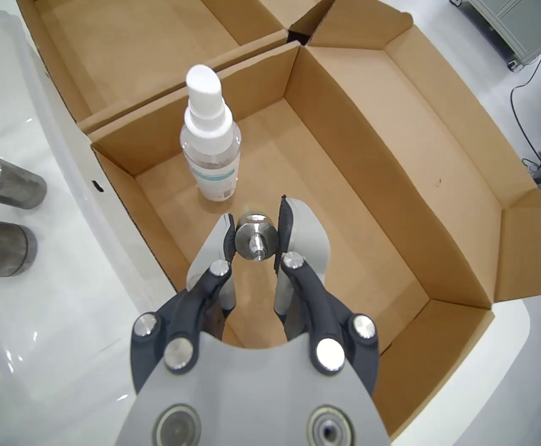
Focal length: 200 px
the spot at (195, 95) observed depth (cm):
9
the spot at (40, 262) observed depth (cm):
18
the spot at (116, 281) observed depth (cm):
19
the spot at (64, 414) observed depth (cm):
16
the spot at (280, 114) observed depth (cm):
25
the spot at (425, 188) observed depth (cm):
18
